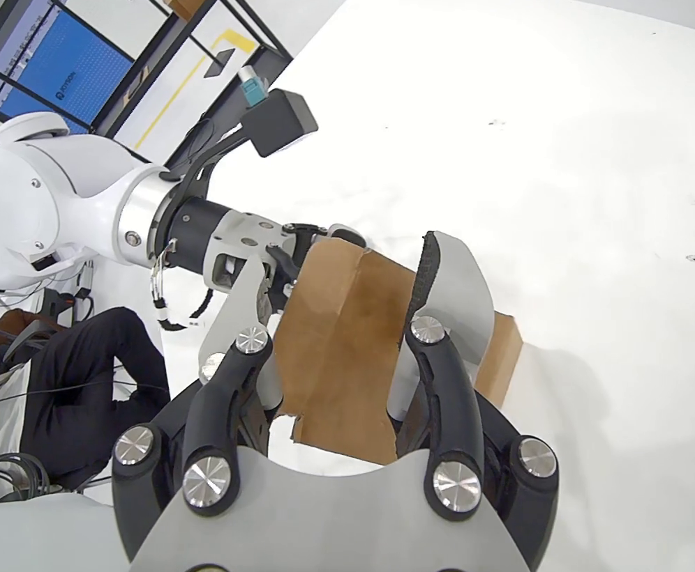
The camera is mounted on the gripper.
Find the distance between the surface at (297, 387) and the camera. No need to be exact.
0.14 metres.
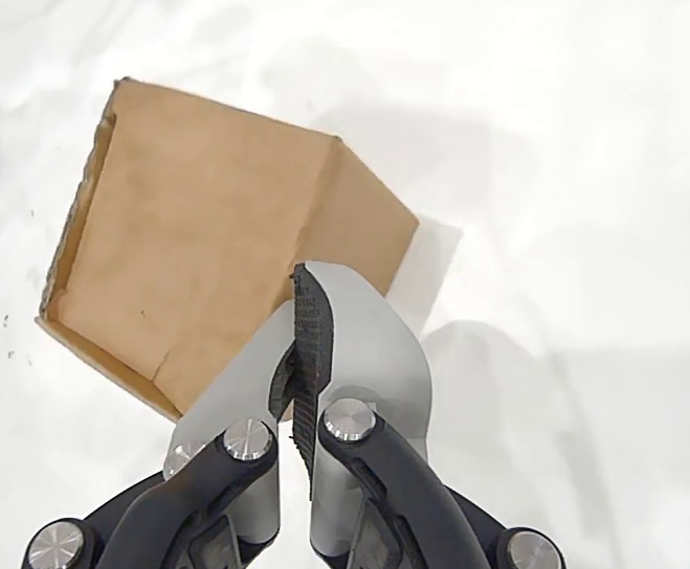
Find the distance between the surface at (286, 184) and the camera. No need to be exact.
0.12 metres.
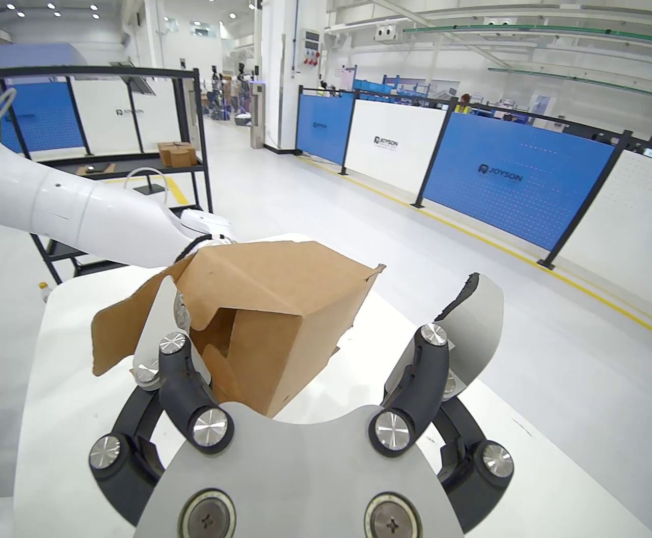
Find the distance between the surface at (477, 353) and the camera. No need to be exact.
0.08 metres.
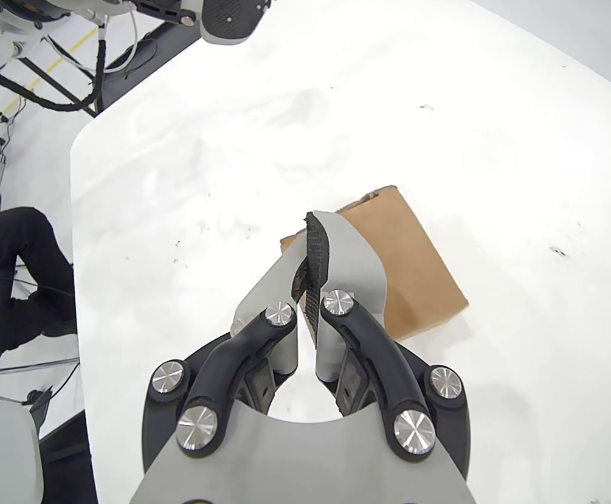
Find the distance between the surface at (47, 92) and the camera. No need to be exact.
2.04 metres.
